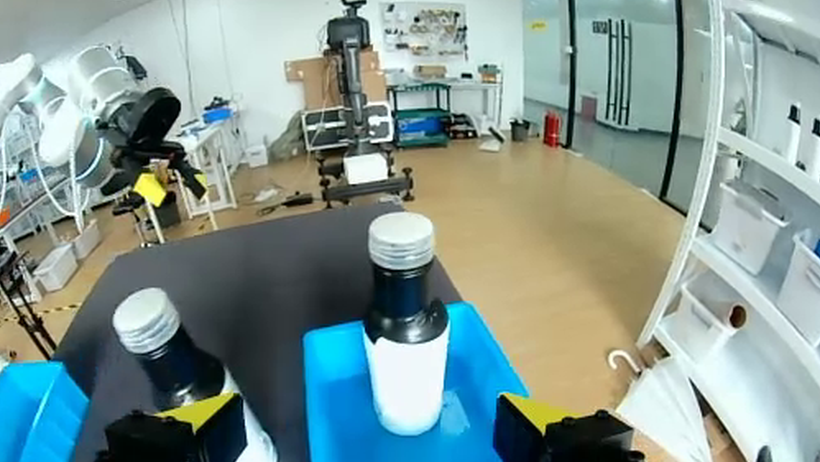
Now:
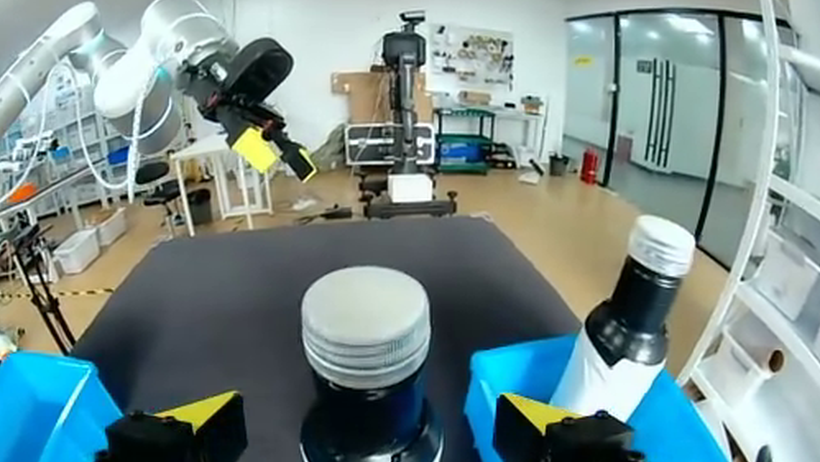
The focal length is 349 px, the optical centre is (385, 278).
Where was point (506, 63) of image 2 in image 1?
[460, 34]
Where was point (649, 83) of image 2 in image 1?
[606, 43]
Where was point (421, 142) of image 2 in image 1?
[377, 121]
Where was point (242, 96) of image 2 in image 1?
[145, 139]
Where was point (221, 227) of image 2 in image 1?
[188, 227]
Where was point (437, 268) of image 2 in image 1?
[334, 256]
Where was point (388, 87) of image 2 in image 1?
[336, 72]
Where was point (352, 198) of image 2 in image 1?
[313, 182]
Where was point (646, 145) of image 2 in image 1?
[606, 104]
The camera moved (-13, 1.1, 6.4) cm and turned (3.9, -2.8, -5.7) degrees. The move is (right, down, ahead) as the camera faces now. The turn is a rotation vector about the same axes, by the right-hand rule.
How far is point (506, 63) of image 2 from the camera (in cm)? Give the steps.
Match in image 1: (460, 34)
Lens distortion: too large to triangulate
Depth ≈ 361.9 cm
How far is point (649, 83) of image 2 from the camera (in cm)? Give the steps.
Match in image 1: (606, 43)
Lens distortion: too large to triangulate
Depth ≈ 242.2 cm
